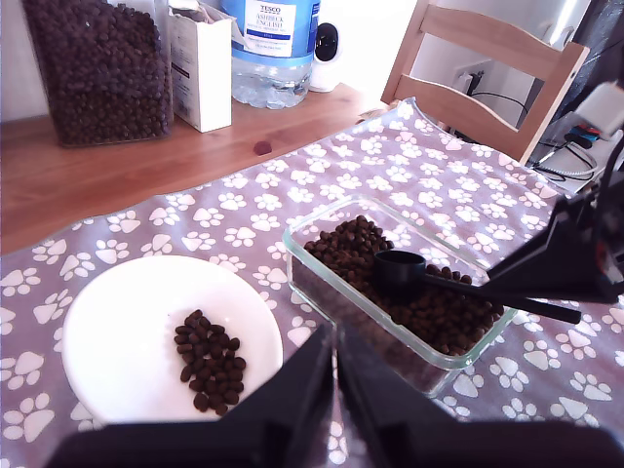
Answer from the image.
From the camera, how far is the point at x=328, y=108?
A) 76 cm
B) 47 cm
A)
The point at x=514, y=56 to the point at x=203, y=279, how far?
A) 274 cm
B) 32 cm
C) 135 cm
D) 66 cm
D)
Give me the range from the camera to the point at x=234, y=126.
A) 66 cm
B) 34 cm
A)
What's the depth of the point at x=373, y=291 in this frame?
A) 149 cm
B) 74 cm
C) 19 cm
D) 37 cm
D)
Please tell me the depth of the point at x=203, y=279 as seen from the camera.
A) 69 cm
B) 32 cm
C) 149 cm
B)
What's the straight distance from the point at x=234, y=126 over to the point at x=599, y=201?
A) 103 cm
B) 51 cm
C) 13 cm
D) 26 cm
B)
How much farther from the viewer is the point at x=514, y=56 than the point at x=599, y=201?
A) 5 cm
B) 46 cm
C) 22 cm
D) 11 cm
B)
